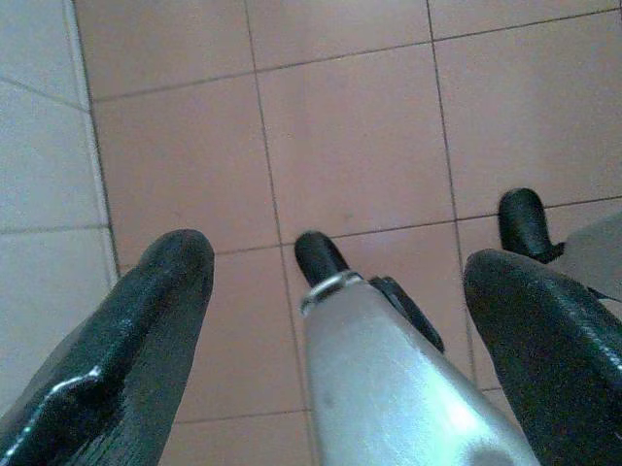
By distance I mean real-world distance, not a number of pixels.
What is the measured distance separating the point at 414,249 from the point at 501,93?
0.933 ft

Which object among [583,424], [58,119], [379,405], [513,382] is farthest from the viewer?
[58,119]

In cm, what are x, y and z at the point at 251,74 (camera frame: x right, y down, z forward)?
(-10.8, -26.3, 65.6)

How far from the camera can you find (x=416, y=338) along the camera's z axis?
17.3cm

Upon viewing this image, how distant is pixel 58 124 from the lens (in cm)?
60.3

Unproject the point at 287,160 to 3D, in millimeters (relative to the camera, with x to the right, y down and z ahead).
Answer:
(-49, -119, 661)

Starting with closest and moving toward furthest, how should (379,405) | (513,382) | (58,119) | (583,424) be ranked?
(583,424), (513,382), (379,405), (58,119)

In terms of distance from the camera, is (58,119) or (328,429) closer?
(328,429)

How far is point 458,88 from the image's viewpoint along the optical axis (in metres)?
0.63

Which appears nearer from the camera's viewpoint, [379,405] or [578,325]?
[578,325]

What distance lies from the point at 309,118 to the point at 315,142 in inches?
1.56

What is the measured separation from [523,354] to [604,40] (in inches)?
29.32

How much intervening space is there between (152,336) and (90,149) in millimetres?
723

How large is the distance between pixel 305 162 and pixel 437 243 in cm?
25.4

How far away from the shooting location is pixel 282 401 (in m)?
0.68

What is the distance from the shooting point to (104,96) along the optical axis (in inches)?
26.33

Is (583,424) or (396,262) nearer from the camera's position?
(583,424)

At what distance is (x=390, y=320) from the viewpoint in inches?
7.32

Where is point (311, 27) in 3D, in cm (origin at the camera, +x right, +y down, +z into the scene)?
(-0.8, -33.6, 64.5)

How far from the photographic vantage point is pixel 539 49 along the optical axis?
62.0 centimetres

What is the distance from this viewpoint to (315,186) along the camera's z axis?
66.0 cm

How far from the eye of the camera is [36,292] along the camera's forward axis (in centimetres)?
52.7

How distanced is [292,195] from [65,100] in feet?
1.28
